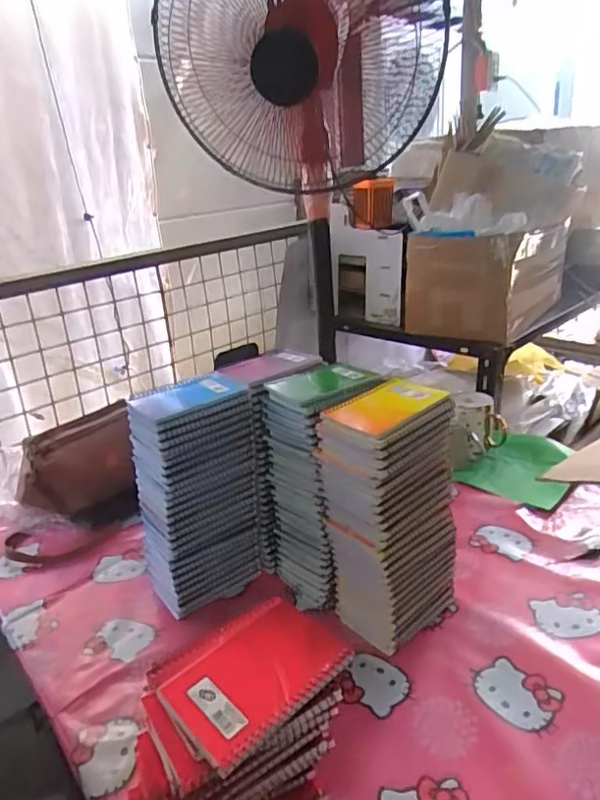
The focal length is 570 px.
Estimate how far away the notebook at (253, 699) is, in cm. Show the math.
Edges: (183, 738), (312, 618)
Real span ≈ 13.8 cm
Span in the image = √((312 - 183)² + (738 - 618)²) = 176 px
Distance from the camera = focal length × real span / span in the image = 570 × 13.8 / 176 = 44.7 cm
